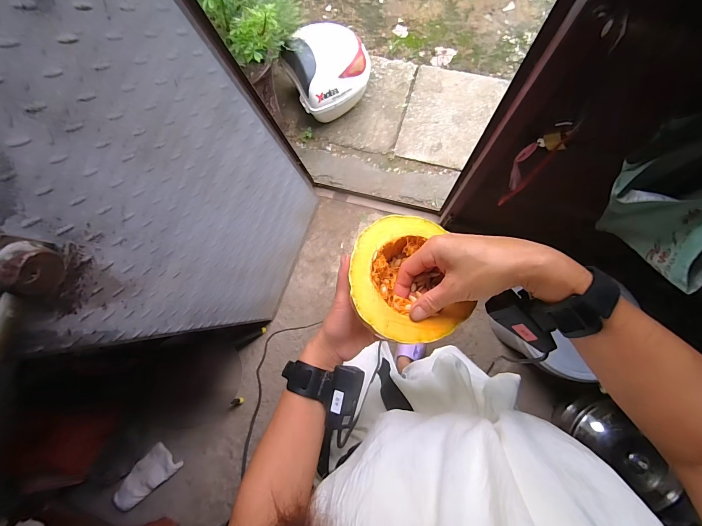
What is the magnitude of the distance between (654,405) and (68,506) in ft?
6.49

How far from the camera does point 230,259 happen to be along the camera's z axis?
35.99 inches

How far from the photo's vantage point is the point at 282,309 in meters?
1.49

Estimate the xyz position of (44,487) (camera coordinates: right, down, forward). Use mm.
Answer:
(-1206, 884, 1258)

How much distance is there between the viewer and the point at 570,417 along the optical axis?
109.4 cm

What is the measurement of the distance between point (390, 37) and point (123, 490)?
2.58 meters

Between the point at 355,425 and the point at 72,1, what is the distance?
0.65 metres

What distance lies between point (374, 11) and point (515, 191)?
1615 millimetres

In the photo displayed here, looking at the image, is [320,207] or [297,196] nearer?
[297,196]

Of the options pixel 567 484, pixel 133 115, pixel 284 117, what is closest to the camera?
pixel 567 484

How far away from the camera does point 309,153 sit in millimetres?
1562

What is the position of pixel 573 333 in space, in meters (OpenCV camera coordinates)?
(0.185, 0.059, 0.265)

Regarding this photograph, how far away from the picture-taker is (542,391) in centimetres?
131.2

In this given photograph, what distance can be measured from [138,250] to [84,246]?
10.5cm

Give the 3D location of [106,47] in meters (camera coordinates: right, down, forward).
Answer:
(-0.320, -0.283, 0.419)

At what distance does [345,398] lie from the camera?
0.37 metres

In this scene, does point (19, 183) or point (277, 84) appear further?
point (277, 84)

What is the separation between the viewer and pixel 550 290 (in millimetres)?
263

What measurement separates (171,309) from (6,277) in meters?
0.37

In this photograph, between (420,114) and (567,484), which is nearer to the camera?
(567,484)

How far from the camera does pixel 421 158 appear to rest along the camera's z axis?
1.54m

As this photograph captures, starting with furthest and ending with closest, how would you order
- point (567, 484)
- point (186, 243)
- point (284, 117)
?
1. point (284, 117)
2. point (186, 243)
3. point (567, 484)

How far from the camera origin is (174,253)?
68.7 cm
